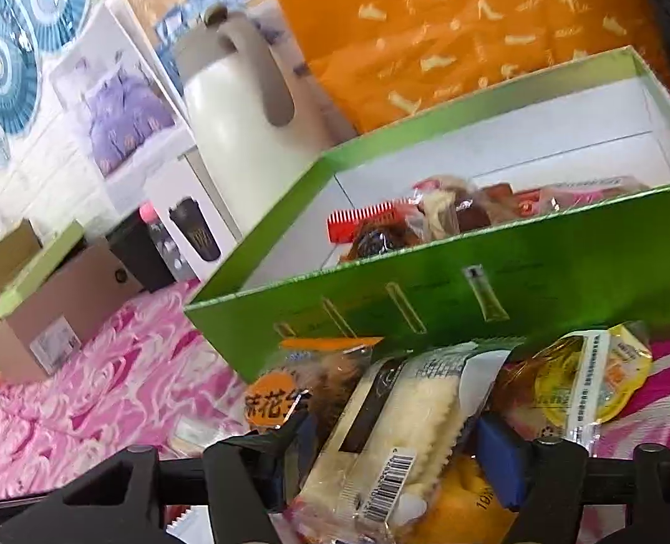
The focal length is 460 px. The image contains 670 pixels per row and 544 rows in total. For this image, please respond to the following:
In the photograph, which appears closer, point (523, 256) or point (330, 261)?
point (523, 256)

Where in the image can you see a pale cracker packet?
[393,449]

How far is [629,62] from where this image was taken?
249mm

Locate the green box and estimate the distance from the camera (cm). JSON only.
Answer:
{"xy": [455, 287], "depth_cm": 17.4}

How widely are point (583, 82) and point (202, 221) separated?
41.7 cm

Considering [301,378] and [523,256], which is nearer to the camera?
[523,256]

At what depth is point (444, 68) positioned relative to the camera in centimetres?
34.6

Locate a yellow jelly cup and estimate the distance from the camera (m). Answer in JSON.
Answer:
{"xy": [587, 387], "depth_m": 0.140}

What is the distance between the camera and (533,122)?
1.022ft

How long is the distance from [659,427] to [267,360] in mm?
198

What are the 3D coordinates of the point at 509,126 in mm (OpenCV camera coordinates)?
(129, -112, 323)

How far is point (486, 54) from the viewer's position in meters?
0.330

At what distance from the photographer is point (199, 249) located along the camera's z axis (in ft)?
1.811

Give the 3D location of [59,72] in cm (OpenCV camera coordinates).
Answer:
(-44.6, -31.9, 59.6)

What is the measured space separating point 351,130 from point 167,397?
30.9cm

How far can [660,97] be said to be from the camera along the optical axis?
0.184 metres

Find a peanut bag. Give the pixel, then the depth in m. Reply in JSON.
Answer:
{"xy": [293, 392], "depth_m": 0.183}

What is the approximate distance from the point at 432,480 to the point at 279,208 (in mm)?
279

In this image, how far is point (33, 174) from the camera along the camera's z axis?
0.765m

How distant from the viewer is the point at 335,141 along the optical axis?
463 mm
